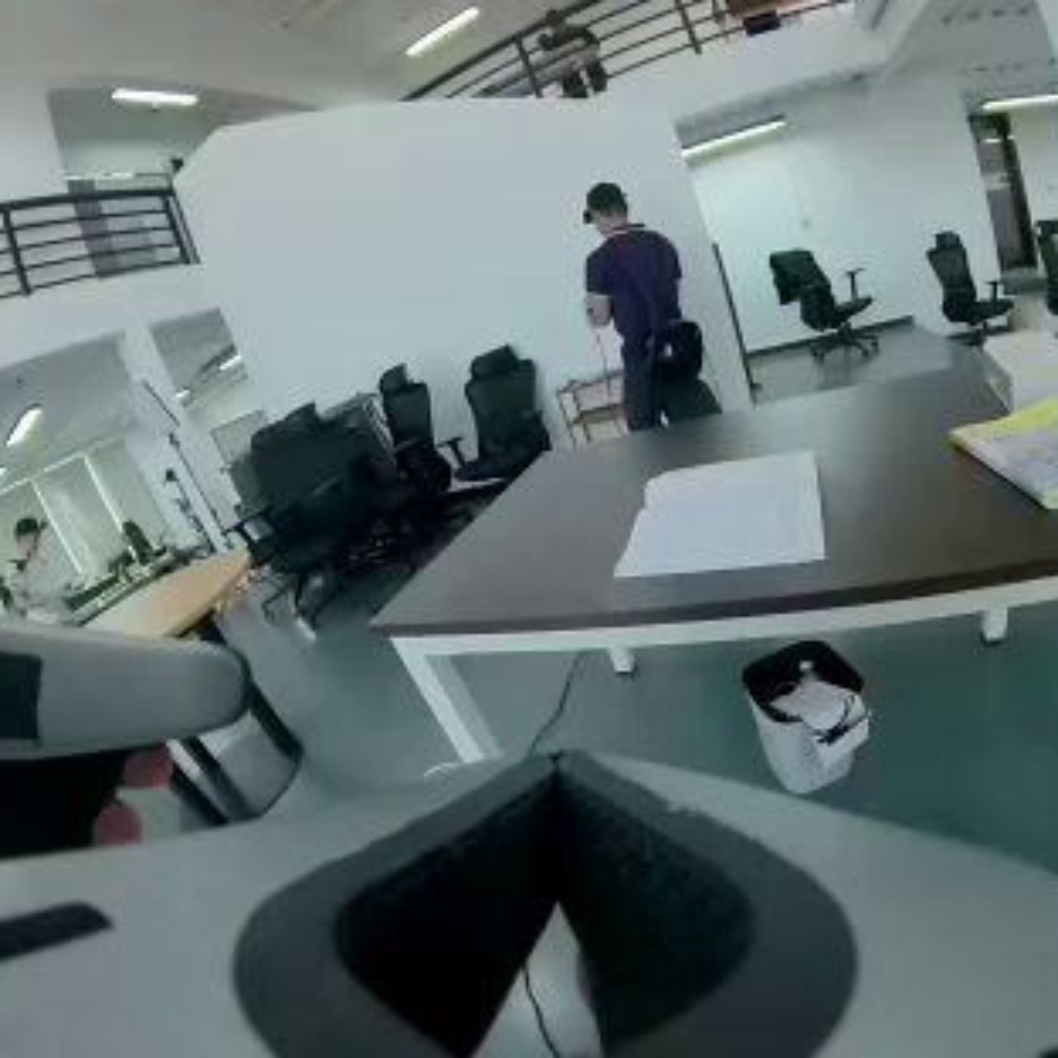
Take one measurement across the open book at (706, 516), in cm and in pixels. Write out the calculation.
Physical size ≈ 27.7 cm
Endpoints: (634, 524), (823, 505)
Apparent size = √((823 − 634)² + (524 − 505)²) = 190 px
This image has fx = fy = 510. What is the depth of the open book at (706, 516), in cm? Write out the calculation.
Distance from the camera = focal length × physical size ÷ apparent size = 510 × 27.7 ÷ 190 = 74.4 cm
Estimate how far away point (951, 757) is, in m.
0.933
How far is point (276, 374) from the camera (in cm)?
406.8
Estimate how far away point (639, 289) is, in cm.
230.3
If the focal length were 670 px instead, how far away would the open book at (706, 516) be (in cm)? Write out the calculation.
Distance from the camera = focal length × physical size ÷ apparent size = 670 × 27.7 ÷ 190 = 97.7 cm
